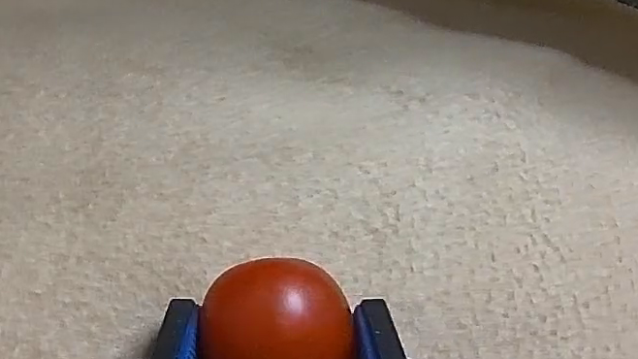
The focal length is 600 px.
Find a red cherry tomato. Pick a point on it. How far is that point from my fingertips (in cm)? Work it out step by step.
Where the fingertips would meet: at (277, 319), depth ≈ 13.1 cm
Red cherry tomato: at (276, 326), depth ≈ 10.3 cm
Ahead = object depth − fingertip depth = 10.3 − 13.1 = -2.8 cm
Right of the fingertips ≈ 0.0 cm
Down from the fingertips ≈ -0.6 cm
Straight-line distance = √(ahead² + right² + down²) = √((-2.8)² + 0.0² + (-0.6)²) = 2.9 cm
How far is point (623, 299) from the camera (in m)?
0.15
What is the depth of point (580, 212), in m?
0.17
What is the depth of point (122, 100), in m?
0.15
